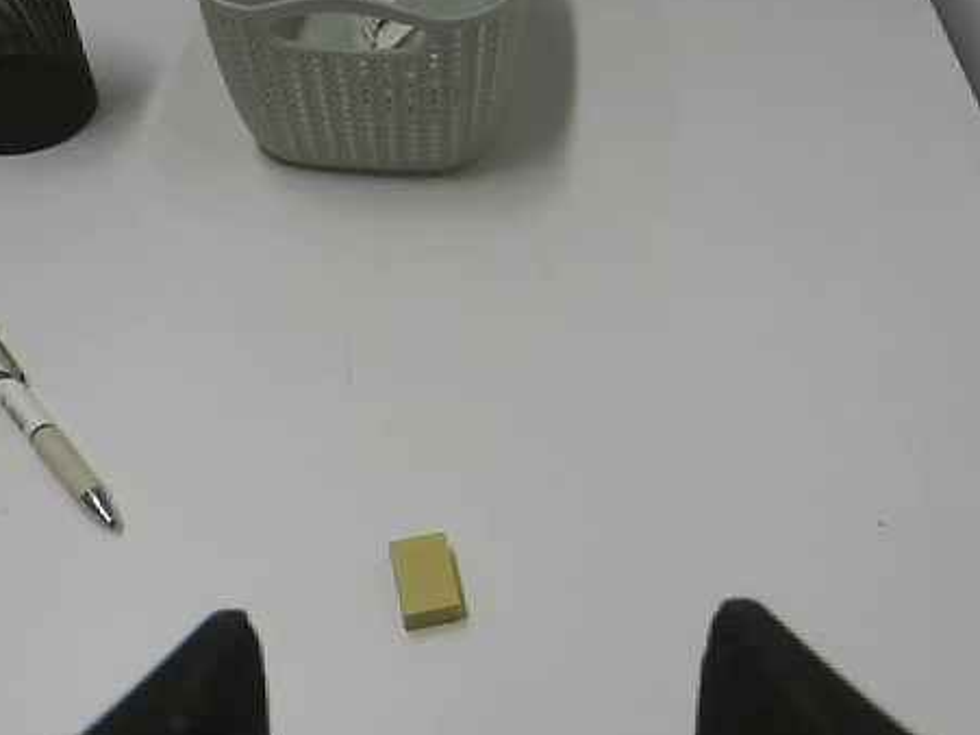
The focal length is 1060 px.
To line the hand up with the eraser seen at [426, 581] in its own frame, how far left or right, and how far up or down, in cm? Left by 1.8 centimeters and down by 11.9 centimeters
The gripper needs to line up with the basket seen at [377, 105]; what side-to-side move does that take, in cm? Left by 4.3 centimeters
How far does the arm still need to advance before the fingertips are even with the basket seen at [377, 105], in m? Approx. 0.414 meters
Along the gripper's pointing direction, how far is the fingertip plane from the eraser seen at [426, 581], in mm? Approx. 226 millimeters
